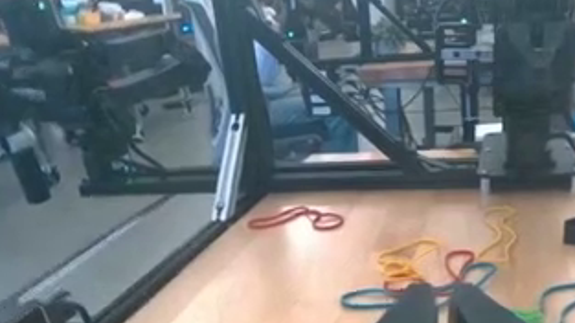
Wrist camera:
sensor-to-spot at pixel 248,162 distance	81.8 centimetres.
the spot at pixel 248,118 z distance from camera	81.0 centimetres.
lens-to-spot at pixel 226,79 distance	79.8 centimetres.
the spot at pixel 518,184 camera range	69.5 centimetres.
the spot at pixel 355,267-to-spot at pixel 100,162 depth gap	35.9 centimetres.
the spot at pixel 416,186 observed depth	75.6 centimetres.
